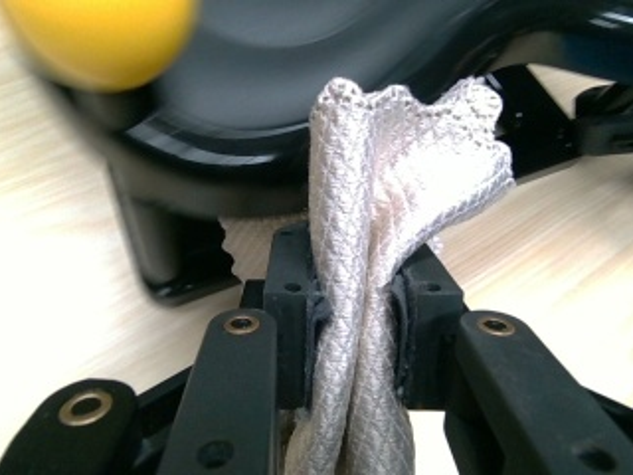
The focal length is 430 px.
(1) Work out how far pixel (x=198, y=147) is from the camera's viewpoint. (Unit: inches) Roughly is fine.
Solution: 4 inches
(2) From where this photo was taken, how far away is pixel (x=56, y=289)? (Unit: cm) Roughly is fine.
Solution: 18 centimetres
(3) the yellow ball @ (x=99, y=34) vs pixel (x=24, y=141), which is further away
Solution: Pixel (x=24, y=141)
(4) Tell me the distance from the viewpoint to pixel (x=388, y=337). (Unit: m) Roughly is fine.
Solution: 0.09 metres
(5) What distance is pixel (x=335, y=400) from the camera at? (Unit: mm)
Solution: 81 millimetres
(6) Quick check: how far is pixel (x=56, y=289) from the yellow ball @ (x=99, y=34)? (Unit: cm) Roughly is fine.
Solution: 14 centimetres
